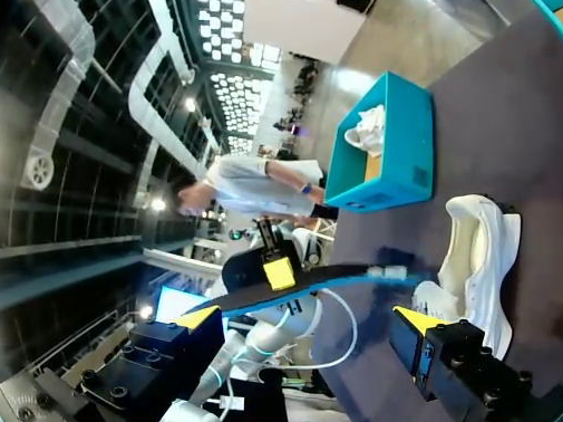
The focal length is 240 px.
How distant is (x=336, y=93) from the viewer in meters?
4.79

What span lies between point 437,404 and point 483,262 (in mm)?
286

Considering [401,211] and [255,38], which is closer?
[401,211]

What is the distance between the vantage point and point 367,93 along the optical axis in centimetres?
56.2

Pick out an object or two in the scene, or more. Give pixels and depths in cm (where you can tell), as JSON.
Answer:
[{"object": "insole", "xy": [314, 279]}, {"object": "shoe", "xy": [476, 258], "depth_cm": 25.4}]

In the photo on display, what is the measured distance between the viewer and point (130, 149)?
5021mm

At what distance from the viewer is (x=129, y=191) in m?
5.41

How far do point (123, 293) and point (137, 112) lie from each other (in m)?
4.82

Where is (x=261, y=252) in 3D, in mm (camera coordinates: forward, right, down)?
(315, -28, 56)

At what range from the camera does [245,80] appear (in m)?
6.89

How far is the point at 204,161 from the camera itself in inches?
308.60

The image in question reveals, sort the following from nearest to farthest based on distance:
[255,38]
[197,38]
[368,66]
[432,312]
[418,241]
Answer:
[432,312], [418,241], [368,66], [255,38], [197,38]

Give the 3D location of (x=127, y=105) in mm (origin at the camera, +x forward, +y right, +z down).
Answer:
(4267, -3692, -2507)

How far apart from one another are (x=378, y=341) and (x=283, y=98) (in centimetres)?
766.9

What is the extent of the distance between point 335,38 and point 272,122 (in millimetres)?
3484

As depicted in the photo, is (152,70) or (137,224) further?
(137,224)

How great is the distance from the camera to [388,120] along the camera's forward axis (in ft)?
1.42

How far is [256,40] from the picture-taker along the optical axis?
5.07 meters
